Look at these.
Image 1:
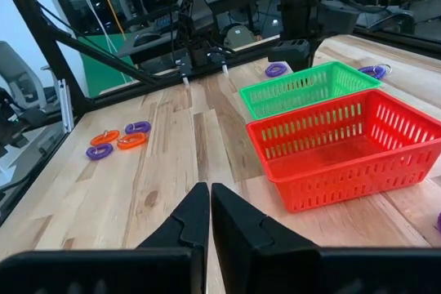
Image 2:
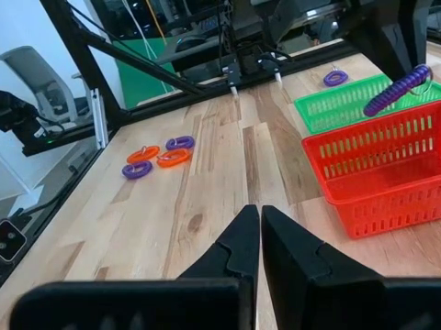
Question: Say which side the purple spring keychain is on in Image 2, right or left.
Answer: left

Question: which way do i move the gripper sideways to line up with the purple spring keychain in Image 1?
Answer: left

